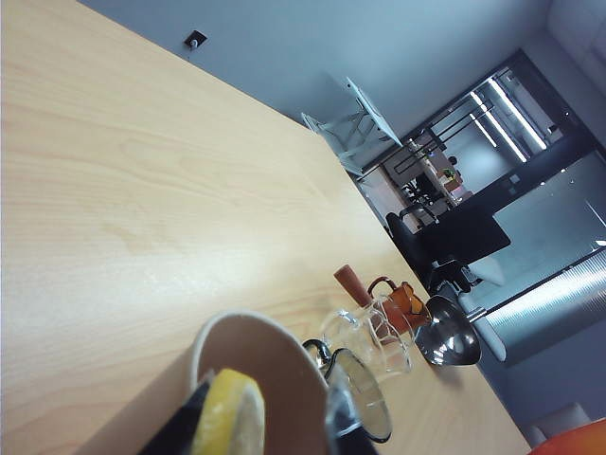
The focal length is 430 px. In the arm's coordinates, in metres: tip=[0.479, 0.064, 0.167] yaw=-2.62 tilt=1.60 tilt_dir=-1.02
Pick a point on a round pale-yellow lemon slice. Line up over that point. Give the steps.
Round pale-yellow lemon slice: at (229, 419)
Going straight down, the gripper lands at: (257, 409)
Offset right in the image ≈ -0.009 m
Offset up in the image ≈ -0.009 m
Image right, in the arm's axes = (cos(yaw), sin(yaw)) = (cos(-2.62), sin(-2.62)) = (-0.867, -0.498)
Image up, in the arm's axes = (-sin(yaw), cos(yaw)) = (0.498, -0.867)
Move = offset right · image right + offset up · image up = -0.009 · (-0.867, -0.498) + (-0.009) · (0.498, -0.867) = (0.003, 0.012) m
New position = tip + move = (0.479, 0.064) + (0.003, 0.012) = (0.482, 0.076) m
Length of the move = √(0.003² + 0.012²) = 0.012 m
Lined up already (within 0.02 m)? 0.012 < 0.02, so yes
